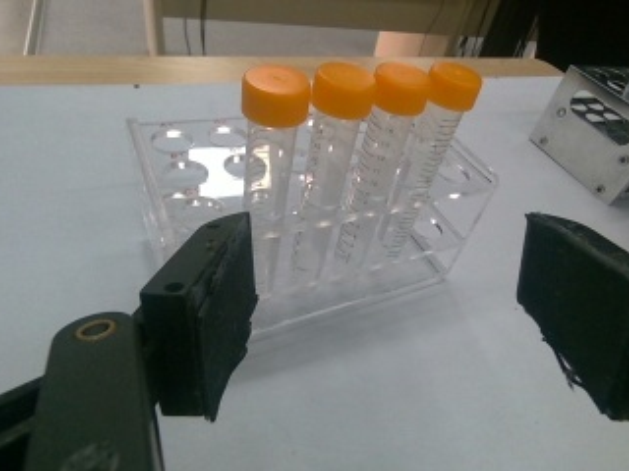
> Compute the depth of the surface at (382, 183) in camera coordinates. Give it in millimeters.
175 mm
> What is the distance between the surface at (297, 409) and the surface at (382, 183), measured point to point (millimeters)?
102 mm
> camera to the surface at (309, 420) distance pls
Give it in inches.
7.0 in
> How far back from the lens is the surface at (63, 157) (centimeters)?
27.4 cm
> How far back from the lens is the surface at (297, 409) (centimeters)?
18.0 cm
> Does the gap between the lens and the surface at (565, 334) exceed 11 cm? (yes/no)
No
